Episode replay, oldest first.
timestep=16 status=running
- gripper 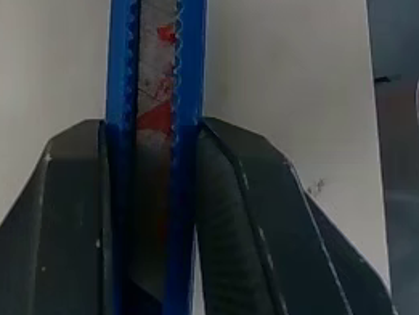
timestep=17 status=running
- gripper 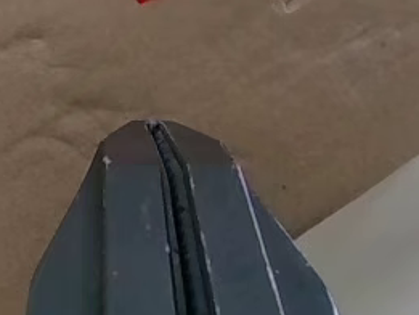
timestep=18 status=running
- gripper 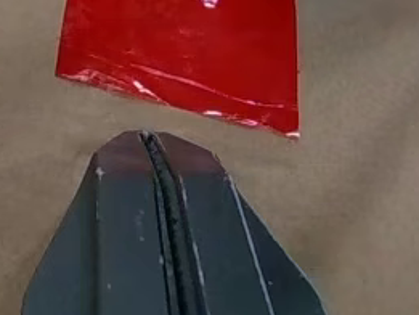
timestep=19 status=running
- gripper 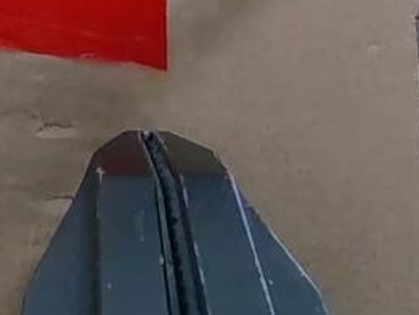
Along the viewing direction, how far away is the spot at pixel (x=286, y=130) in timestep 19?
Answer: 11.4 centimetres
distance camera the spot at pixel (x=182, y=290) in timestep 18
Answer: 6.3 centimetres
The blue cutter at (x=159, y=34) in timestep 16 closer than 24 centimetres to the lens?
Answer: yes
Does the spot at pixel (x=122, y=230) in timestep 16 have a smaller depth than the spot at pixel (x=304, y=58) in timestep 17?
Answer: yes
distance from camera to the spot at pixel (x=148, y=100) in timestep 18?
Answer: 10.7 centimetres
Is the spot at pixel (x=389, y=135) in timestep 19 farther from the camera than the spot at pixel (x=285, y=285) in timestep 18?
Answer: yes
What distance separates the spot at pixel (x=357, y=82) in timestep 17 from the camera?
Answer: 11.7 centimetres
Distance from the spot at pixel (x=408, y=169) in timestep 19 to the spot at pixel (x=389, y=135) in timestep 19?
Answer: 0.7 centimetres
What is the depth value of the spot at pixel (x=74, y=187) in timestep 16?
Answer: 7.4 centimetres
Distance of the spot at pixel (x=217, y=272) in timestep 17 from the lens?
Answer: 6.5 centimetres
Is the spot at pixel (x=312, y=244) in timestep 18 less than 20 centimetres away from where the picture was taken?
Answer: yes
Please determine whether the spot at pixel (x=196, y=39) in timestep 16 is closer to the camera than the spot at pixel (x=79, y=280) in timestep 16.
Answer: no
